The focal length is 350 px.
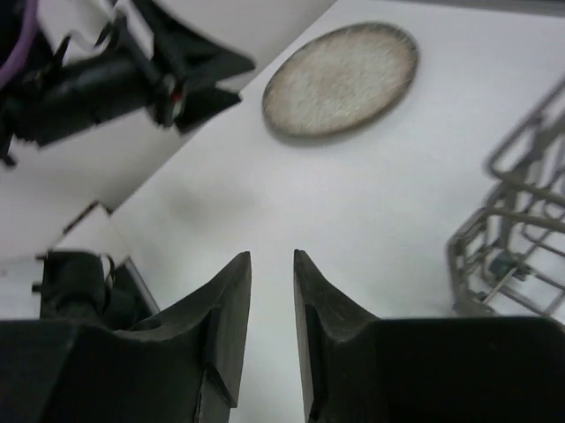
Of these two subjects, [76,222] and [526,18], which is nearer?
[526,18]

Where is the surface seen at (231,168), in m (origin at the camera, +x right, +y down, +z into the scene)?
(-0.091, -0.078, 0.605)

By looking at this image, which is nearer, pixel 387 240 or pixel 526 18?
pixel 387 240

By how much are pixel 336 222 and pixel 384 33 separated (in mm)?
375

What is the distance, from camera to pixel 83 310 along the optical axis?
16.25 inches

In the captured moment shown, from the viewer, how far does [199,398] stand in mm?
68

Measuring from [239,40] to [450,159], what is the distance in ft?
1.631

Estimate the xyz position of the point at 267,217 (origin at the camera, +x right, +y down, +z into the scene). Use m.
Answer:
(-0.025, 0.005, 0.513)

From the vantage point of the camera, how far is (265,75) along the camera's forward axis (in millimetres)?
717

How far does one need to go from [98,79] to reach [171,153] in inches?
18.58

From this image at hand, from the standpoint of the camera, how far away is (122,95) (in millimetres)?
302

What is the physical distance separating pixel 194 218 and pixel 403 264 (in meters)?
0.340

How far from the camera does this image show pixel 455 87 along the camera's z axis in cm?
49.4

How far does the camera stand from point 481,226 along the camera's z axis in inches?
9.06

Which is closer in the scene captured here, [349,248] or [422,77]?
[349,248]

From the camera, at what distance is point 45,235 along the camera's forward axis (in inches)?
27.08

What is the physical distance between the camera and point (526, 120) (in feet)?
1.349

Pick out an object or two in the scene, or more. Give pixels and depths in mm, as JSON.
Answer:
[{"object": "speckled beige plate", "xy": [340, 79], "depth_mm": 599}]
